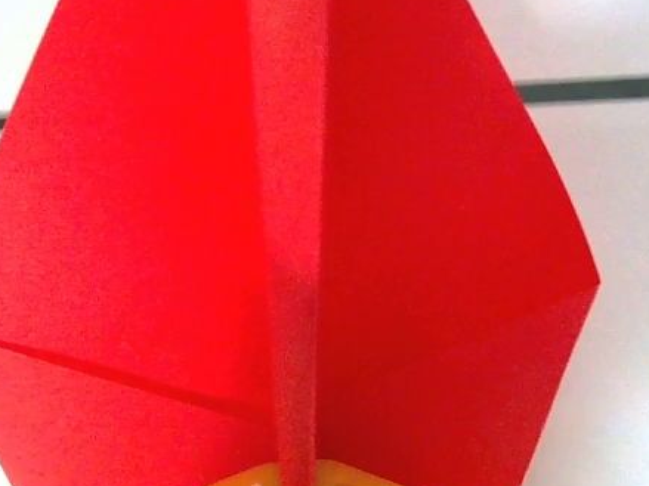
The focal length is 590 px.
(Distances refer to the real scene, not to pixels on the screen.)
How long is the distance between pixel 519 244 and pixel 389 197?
0.024 meters

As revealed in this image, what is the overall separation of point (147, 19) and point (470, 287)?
69mm

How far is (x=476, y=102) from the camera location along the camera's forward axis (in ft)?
0.330

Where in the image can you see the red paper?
[259, 210]

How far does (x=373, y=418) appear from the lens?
9.7 centimetres

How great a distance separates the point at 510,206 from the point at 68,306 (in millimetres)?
77

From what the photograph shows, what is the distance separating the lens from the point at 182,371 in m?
0.095

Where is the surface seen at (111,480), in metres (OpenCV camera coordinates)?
(-0.038, 0.042, 0.099)

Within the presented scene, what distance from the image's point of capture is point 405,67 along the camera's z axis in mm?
98

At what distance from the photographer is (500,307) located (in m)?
0.101

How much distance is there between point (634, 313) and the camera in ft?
0.350

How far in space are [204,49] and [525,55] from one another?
0.057 meters

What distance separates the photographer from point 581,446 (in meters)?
0.108

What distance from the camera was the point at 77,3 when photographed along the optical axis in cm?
9.4

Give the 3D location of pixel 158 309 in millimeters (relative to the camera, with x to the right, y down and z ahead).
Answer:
(-28, 11, 95)
